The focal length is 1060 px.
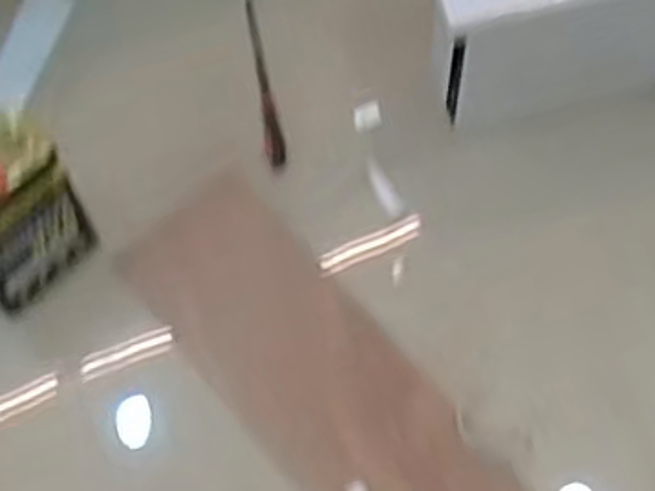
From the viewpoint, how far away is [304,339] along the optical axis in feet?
4.58

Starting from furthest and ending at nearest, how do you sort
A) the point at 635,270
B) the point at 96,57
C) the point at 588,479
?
the point at 96,57 > the point at 635,270 > the point at 588,479

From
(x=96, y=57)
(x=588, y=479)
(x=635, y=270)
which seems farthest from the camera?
(x=96, y=57)

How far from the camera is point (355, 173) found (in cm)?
145.5

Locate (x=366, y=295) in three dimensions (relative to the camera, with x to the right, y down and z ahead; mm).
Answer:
(52, 67, 1401)

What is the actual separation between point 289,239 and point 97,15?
0.45 metres

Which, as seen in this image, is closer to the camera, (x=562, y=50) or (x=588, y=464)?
(x=588, y=464)

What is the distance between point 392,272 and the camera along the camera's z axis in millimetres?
1402

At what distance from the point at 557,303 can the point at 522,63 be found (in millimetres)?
336

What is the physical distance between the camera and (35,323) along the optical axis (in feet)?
4.56

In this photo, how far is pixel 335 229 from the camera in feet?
4.73

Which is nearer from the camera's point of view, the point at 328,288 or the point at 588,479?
the point at 588,479

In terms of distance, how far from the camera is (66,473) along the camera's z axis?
1.36 meters

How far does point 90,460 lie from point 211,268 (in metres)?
0.30

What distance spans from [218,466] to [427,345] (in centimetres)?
31.3

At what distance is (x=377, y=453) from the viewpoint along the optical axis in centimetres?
129.9

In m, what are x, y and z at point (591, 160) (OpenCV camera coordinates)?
(0.364, -0.117, 1.471)

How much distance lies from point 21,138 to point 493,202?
621mm

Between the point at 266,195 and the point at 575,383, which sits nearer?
the point at 575,383

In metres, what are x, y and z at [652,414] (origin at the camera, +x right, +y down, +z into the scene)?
(0.397, 0.207, 1.290)

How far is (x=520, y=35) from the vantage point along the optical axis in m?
1.46

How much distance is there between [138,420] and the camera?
4.520 ft

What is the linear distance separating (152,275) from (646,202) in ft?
2.22
